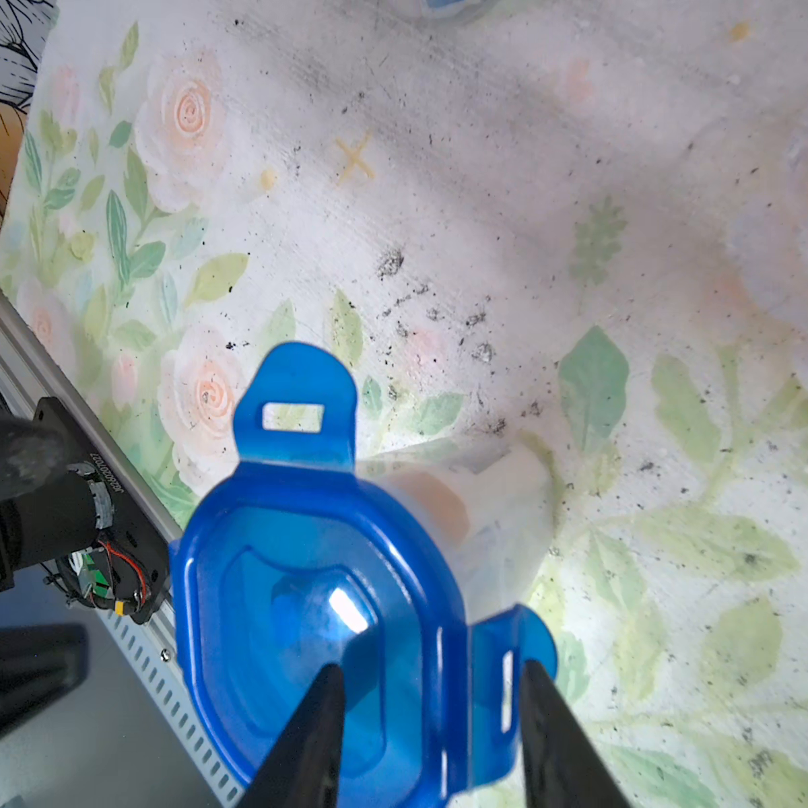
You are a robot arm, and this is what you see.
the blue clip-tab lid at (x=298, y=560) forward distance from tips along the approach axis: 2.3 cm.
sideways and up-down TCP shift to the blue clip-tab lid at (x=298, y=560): 3.3 cm left / 0.9 cm up.
